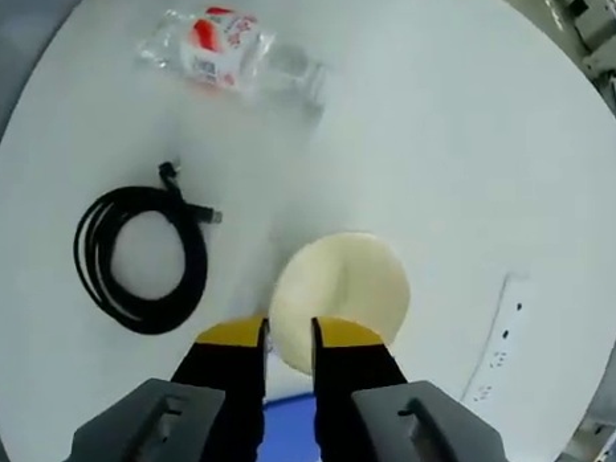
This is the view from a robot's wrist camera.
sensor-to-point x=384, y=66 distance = 8.7in
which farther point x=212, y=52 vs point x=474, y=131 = point x=474, y=131
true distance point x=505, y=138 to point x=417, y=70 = 4.9in
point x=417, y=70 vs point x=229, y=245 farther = point x=417, y=70
